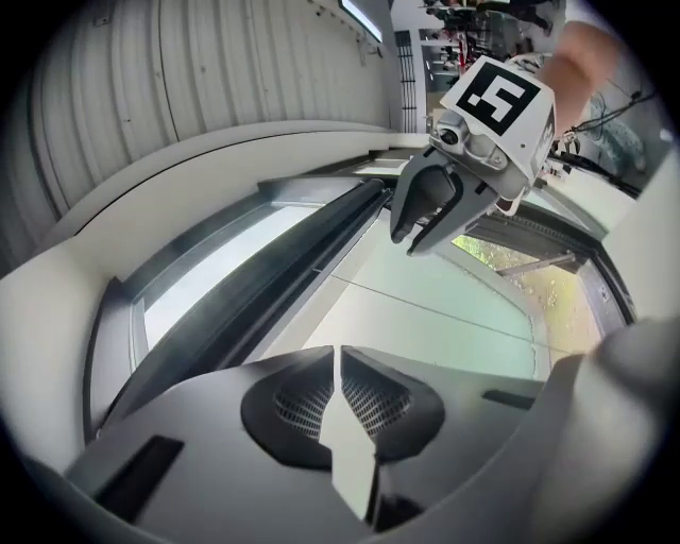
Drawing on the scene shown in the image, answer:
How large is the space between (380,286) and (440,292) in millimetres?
180

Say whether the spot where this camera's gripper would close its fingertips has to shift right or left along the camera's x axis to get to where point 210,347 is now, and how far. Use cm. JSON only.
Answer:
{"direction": "left", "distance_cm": 14.8}

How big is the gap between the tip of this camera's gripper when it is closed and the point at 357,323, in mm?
202

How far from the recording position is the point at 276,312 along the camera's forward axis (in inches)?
7.50

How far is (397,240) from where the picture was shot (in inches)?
6.89

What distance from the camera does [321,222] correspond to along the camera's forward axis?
0.923 feet

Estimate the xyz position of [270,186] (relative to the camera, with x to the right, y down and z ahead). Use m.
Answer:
(-0.376, -0.469, 0.793)

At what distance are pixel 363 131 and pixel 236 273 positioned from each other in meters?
2.480

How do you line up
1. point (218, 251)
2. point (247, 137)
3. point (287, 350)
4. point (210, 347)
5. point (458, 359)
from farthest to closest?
point (247, 137), point (218, 251), point (458, 359), point (287, 350), point (210, 347)

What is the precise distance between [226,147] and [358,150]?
1516 mm

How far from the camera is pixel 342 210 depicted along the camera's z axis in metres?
0.321

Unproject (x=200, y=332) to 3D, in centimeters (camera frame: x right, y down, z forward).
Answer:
(-15.5, 6.9, 14.1)

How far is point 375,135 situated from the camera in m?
1.856

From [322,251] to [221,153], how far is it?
0.865 m

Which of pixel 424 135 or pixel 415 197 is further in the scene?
pixel 424 135

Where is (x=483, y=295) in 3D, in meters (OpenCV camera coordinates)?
(0.473, 0.082, 0.413)

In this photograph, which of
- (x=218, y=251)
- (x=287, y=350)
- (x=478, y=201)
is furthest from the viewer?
(x=218, y=251)

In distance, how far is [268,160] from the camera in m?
0.832

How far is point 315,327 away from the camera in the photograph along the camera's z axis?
0.282m

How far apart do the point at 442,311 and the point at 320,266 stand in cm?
32.6

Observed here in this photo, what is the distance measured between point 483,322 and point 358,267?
39.5 centimetres

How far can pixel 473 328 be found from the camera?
0.334m

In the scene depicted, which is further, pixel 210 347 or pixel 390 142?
pixel 390 142

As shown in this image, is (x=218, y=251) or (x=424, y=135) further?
(x=424, y=135)

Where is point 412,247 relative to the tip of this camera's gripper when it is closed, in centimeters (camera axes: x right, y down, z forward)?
(6.9, -7.8, 4.7)

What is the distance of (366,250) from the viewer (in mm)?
430

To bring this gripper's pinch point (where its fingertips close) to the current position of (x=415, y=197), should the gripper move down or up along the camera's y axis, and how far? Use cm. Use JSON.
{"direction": "up", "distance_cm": 13.4}
